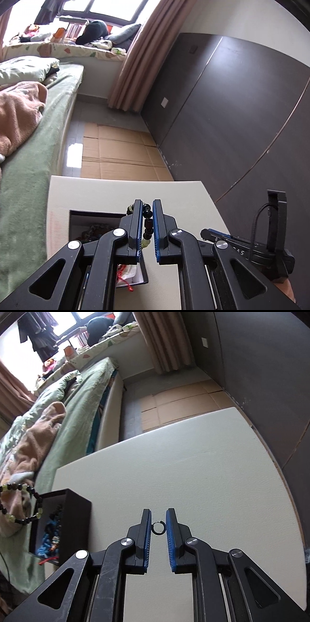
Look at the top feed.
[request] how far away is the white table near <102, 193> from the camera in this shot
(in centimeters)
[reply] Approximately 29.1 centimeters
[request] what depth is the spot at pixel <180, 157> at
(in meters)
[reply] Approximately 1.121 meters
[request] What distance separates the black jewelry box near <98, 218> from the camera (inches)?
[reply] Approximately 7.9 inches
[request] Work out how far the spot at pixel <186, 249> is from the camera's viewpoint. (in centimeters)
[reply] Approximately 6.1 centimeters
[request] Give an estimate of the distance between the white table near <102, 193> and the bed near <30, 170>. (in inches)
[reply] Approximately 7.0 inches
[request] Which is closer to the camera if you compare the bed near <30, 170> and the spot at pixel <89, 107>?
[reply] The bed near <30, 170>
